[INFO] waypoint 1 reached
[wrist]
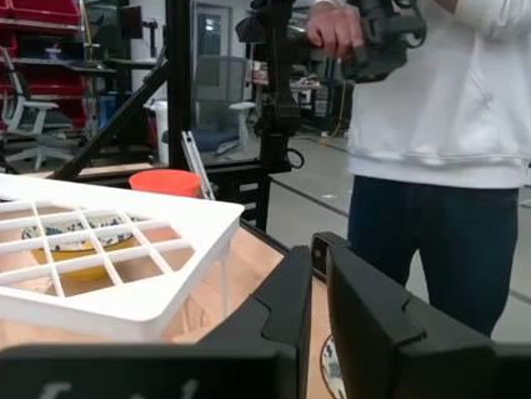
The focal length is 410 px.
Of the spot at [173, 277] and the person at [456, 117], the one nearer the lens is the spot at [173, 277].
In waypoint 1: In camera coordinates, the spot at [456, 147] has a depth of 58.5 cm.
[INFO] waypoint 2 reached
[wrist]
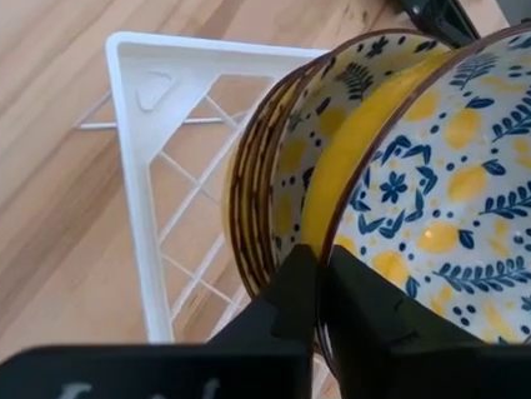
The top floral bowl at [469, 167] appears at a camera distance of 15.9 cm.
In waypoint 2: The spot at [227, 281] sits 35.7 cm from the camera.
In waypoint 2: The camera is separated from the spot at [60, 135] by 29.0 cm.
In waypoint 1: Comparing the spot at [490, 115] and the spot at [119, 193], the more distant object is the spot at [490, 115].
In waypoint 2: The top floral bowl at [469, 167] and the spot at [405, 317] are 11.4 cm apart.
